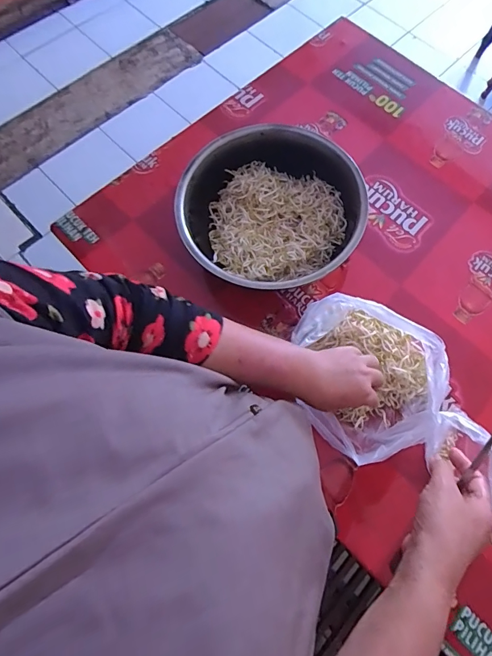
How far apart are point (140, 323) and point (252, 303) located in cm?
29.4

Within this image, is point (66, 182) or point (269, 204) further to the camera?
point (66, 182)

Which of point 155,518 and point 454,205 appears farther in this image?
point 454,205

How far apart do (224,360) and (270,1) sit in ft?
7.125

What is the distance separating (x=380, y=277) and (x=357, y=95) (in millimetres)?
422

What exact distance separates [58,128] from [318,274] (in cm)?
166.8

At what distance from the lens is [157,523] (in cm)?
22.6

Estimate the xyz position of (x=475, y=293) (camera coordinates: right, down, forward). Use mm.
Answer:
(402, -63, 623)

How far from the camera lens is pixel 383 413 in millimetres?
582

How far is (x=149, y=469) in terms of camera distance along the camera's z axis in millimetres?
240

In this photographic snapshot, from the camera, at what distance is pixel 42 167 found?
167.4cm

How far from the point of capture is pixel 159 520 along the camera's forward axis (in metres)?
0.227

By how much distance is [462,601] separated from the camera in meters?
0.536

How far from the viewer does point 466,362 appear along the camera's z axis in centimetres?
60.4

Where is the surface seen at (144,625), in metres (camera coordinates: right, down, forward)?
(-0.040, 0.126, 0.205)

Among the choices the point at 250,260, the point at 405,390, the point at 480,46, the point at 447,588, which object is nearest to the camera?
the point at 447,588

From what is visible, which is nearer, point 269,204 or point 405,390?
point 405,390

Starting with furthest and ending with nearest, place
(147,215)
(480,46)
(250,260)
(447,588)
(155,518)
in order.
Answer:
(480,46), (147,215), (250,260), (447,588), (155,518)

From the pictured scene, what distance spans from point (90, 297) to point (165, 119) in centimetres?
168.1

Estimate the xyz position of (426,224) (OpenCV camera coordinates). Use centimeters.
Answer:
(34.1, -19.7, 66.3)

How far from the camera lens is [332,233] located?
0.639 meters

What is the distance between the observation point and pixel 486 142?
682 mm
